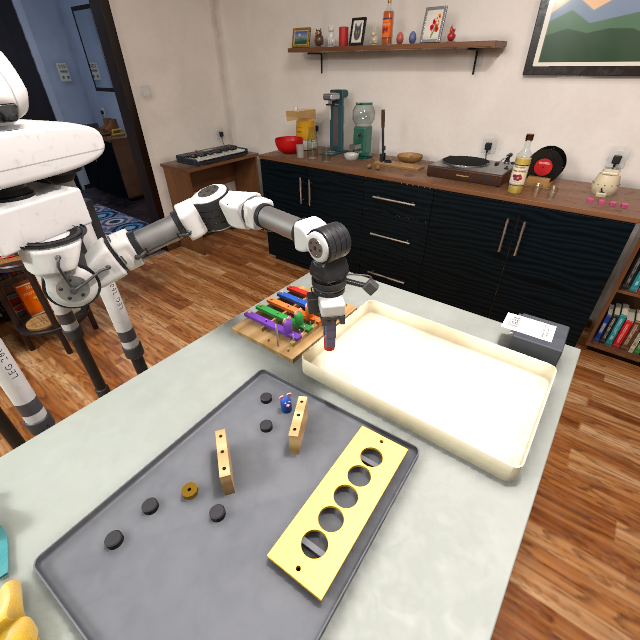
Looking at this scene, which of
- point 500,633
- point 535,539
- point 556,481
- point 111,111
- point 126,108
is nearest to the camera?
point 500,633

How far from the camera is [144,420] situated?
2.615 feet

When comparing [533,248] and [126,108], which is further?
[126,108]

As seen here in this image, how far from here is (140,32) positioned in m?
2.653

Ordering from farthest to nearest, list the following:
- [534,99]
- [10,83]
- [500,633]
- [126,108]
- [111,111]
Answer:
[111,111] → [126,108] → [534,99] → [500,633] → [10,83]

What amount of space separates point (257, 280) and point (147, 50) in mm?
1856

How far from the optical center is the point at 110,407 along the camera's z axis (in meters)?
0.828

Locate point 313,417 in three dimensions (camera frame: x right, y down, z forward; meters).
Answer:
(-0.014, 0.209, 0.793)

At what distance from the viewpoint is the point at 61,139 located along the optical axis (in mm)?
748

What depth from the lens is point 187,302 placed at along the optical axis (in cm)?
269.0

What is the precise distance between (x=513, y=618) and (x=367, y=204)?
2092 mm

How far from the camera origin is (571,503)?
144.6 centimetres

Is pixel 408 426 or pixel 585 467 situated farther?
pixel 585 467

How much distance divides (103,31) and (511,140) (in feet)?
9.110

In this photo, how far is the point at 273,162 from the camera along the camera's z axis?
269.7 centimetres

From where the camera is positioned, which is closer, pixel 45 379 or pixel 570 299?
pixel 570 299

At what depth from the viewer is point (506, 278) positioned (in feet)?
6.716

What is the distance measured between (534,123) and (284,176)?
1.588 metres

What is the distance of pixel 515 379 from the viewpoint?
0.879 metres

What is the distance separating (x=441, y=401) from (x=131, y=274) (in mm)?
2938

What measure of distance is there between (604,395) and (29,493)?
7.683 ft

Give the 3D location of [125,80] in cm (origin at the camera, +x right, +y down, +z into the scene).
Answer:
(-140.5, -173.0, 267.2)

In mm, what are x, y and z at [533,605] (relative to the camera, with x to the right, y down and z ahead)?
(680, 910, 1179)
